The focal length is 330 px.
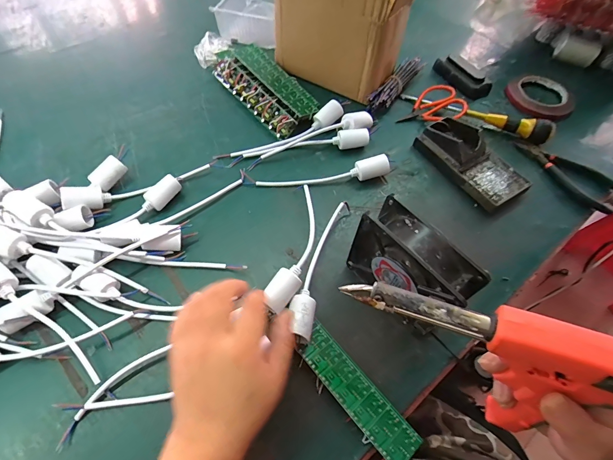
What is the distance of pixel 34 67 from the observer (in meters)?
0.577

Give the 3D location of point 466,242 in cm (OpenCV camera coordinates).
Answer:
(21.7, 1.7, 45.2)

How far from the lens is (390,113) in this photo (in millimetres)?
566

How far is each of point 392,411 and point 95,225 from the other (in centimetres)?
41.1

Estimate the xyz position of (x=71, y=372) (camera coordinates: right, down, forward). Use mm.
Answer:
(-240, 145, 342)

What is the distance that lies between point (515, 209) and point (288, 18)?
1.453ft

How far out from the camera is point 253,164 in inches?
19.30

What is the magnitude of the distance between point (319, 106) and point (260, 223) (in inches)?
8.91

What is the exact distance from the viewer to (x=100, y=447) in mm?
310

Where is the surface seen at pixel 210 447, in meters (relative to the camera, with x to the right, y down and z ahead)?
(-0.068, 0.156, 0.239)

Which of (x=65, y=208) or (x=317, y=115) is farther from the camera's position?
(x=317, y=115)

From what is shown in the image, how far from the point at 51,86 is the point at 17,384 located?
47.0cm

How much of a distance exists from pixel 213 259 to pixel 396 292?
0.251m

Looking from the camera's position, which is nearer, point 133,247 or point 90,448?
point 90,448

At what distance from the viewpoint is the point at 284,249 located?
424mm

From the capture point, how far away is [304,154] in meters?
0.513

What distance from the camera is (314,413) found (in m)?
0.342

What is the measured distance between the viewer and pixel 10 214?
379 millimetres

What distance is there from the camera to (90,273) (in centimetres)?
36.9

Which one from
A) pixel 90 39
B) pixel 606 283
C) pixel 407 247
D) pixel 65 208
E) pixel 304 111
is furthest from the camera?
pixel 606 283

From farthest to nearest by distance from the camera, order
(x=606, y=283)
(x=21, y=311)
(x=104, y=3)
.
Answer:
(x=606, y=283)
(x=104, y=3)
(x=21, y=311)

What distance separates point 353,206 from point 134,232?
0.281 metres
